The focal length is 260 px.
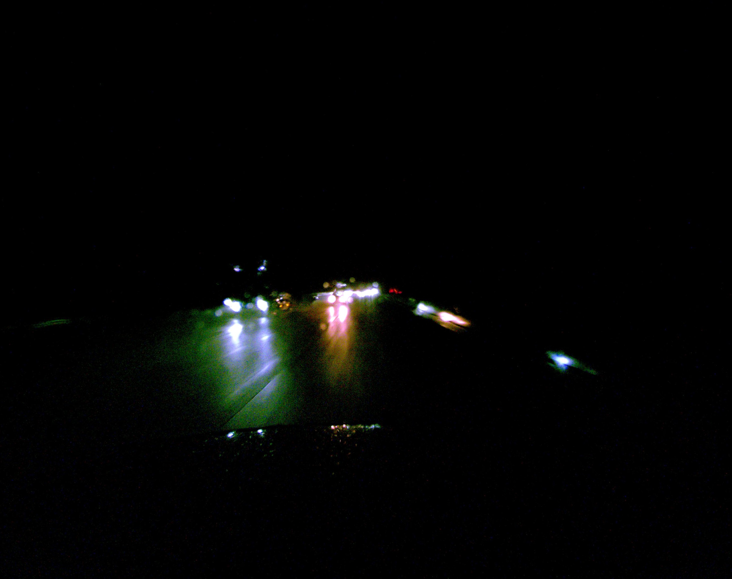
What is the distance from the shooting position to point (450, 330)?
372 inches

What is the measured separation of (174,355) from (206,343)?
5.36ft

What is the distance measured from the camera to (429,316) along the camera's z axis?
498 inches

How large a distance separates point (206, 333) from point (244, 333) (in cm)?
189

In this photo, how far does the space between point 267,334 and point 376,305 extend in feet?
55.5

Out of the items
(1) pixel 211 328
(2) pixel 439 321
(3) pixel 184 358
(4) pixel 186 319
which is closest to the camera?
(3) pixel 184 358

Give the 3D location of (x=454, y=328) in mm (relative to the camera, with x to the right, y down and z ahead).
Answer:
(3097, 1263, 9104)

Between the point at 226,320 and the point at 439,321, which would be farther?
the point at 226,320

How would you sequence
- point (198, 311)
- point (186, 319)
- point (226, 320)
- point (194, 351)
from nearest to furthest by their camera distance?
point (194, 351) → point (226, 320) → point (186, 319) → point (198, 311)

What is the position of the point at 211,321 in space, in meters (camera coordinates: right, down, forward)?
(-9.63, 1.81, 15.88)

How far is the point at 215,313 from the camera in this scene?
2174 cm

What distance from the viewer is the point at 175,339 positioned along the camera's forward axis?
9994 mm

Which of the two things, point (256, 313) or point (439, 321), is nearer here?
point (439, 321)

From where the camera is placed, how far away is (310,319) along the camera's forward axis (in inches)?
623

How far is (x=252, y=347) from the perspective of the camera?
8085 mm

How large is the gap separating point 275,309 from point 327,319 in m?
5.11

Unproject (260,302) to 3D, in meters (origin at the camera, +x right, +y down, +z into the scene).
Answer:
(-7.17, 0.69, 17.19)

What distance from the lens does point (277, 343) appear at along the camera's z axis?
8.55 meters

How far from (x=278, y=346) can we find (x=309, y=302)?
20.8 metres

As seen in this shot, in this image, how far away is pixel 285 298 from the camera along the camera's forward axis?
20.4 meters

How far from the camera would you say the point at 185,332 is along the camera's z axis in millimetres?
11626

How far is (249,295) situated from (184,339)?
24.8ft

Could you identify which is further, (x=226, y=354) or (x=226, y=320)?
(x=226, y=320)
